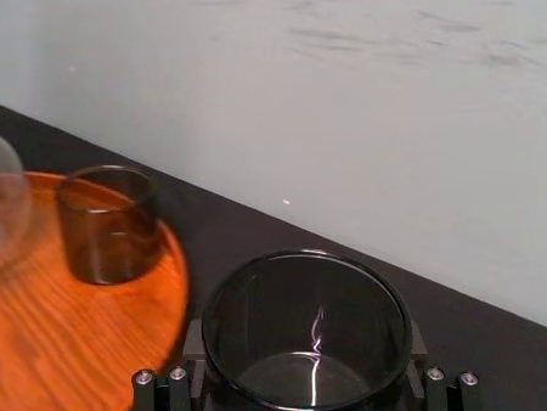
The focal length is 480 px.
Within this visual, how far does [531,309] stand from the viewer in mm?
346

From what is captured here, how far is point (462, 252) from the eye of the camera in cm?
35.9

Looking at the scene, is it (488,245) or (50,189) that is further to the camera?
(50,189)

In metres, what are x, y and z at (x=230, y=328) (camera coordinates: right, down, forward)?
(-0.016, 0.047, 0.183)

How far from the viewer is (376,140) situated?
0.37 meters

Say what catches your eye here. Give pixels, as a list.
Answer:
- glass (308, 325)

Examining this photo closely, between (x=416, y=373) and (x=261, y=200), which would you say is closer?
(x=416, y=373)

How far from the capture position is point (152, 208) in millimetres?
339

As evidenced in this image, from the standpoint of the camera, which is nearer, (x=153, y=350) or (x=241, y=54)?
(x=153, y=350)

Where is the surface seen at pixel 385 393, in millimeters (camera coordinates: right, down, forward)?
(36, 59, 152)

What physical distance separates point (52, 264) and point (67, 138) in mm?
277

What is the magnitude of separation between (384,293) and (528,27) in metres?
0.21

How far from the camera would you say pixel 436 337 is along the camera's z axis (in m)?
0.32

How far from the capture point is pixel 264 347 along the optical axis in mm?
193

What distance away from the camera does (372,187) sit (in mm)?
382

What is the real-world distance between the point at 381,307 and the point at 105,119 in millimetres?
454

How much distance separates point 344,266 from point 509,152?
19.3 cm

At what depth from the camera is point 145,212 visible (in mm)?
330
